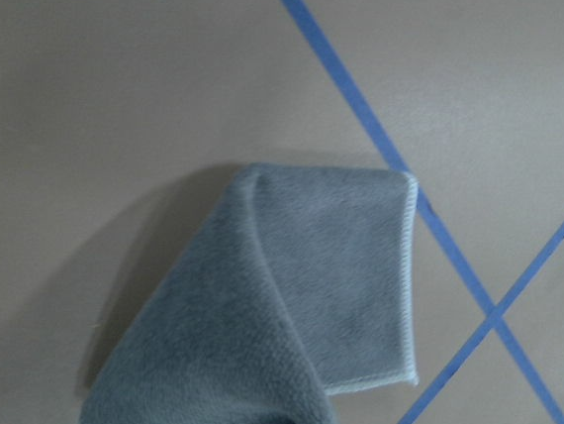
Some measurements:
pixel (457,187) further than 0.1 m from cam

Yes

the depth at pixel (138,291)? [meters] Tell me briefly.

The depth of pixel (138,291) is 0.222 m.

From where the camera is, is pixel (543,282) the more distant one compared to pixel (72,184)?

Yes

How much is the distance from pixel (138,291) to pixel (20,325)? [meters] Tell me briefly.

Between pixel (138,291) and pixel (20,325), the distance is 0.051 m.

